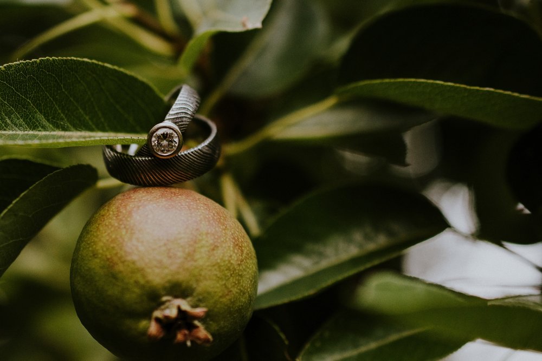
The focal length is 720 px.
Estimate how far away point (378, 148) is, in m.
0.178
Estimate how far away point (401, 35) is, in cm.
16.6
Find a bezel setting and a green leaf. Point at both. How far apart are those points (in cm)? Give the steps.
Bezel setting: pixel (165, 139), depth ≈ 13.0 cm
Green leaf: pixel (339, 238), depth ≈ 15.9 cm
Offset in the image plane ≈ 4.0 cm
Depth offset = 15.9 − 13.0 = 2.9 cm
Distance = √(offset in the image plane² + depth offset²) = √(4.0² + 2.9²) = 4.9 cm
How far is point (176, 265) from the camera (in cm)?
11.9
